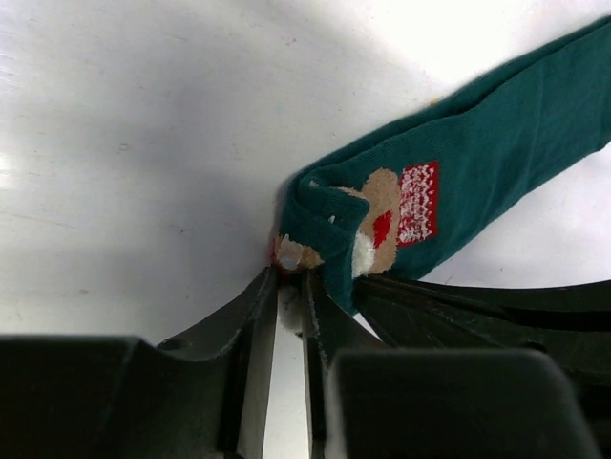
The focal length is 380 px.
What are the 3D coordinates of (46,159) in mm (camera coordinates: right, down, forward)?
(-69, -19, 99)

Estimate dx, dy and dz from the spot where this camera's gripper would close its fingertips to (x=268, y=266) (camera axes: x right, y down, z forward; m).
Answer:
(-0.009, -0.004, 0.005)

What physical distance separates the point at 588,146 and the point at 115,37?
0.907 feet

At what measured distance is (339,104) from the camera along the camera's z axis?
140mm

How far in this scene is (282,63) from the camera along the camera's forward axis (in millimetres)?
122

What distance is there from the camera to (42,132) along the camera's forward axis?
0.096 metres

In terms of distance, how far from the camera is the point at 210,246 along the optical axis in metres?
0.136

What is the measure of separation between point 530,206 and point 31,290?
0.280 meters

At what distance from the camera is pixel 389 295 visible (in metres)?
0.155

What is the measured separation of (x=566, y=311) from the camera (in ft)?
0.422

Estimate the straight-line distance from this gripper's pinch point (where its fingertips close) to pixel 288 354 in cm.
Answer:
5.6

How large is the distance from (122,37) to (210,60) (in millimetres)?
24

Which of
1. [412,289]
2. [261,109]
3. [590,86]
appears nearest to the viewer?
[261,109]

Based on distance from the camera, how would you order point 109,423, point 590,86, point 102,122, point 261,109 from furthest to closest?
point 590,86
point 261,109
point 102,122
point 109,423

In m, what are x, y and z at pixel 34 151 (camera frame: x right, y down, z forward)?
(-0.071, -0.021, 0.097)

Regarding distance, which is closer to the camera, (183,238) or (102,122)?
(102,122)

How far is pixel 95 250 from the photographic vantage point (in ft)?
0.378

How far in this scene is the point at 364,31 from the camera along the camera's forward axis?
0.132 m

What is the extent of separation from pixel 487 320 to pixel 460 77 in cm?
10.6

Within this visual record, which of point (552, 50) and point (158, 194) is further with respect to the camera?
point (552, 50)

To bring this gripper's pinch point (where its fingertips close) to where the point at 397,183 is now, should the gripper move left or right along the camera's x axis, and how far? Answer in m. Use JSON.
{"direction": "right", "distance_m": 0.047}

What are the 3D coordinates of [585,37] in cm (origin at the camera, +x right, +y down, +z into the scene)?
(14.9, -10.3, 19.6)

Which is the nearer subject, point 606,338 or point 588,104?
point 606,338

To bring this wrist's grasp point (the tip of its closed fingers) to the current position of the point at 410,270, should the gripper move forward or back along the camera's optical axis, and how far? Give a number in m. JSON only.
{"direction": "forward", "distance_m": 0.041}

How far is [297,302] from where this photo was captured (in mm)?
157

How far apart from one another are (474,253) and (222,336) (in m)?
0.204

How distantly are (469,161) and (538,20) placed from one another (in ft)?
0.248
